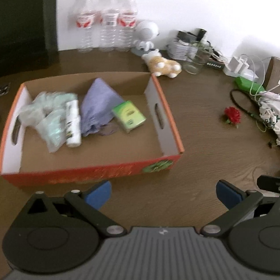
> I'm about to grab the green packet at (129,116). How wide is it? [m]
0.054
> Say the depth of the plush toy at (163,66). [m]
0.469
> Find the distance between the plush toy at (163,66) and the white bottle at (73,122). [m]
0.316
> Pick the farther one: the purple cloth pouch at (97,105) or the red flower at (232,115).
red flower
